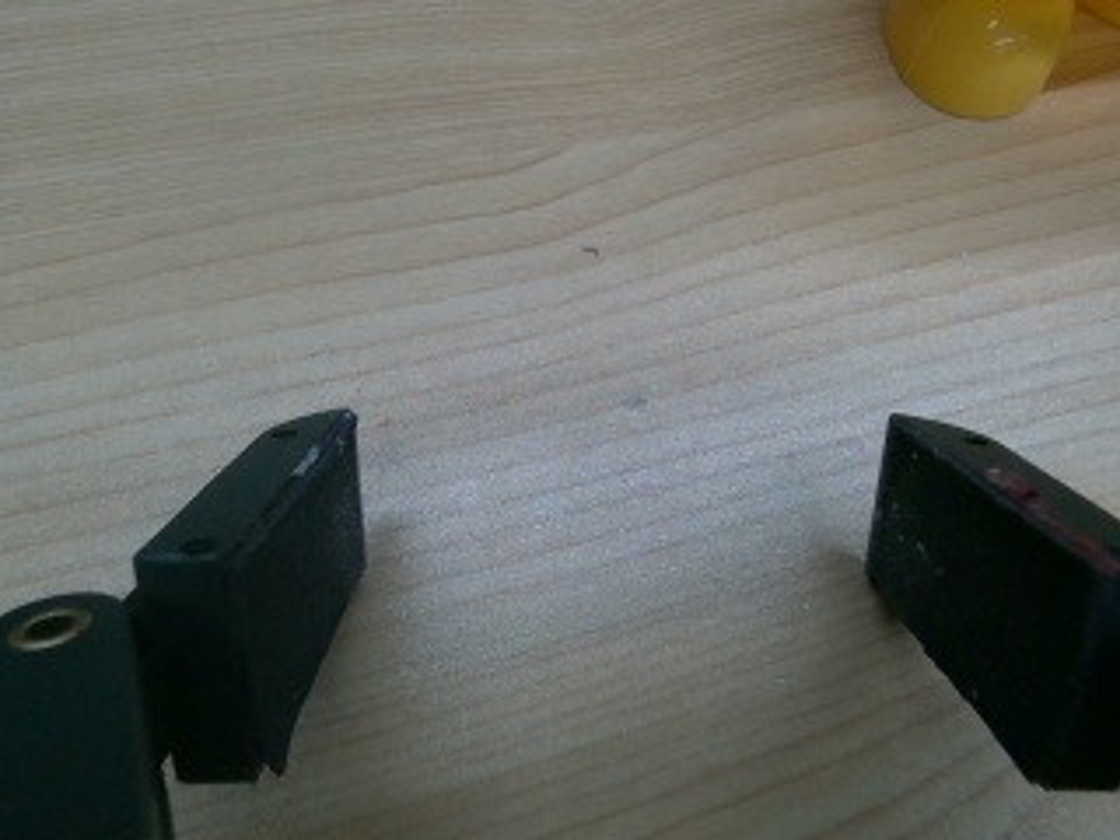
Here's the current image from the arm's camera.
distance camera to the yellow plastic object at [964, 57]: 14.3cm
